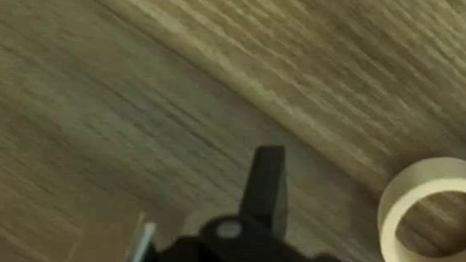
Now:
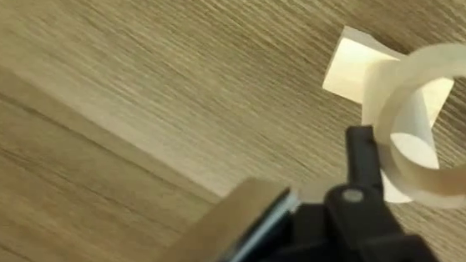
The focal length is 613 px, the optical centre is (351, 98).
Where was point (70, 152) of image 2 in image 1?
out of view
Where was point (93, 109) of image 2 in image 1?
out of view
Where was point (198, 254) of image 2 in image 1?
on the gripper
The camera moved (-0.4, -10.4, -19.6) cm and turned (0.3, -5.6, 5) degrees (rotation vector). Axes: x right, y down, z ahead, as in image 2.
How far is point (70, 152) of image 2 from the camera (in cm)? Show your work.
Same point in image 1: out of view, so can't triangulate
Depth by eye ≈ 37.1 cm
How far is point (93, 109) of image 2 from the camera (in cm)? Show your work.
Same point in image 1: out of view, so can't triangulate
Depth by eye ≈ 36.1 cm
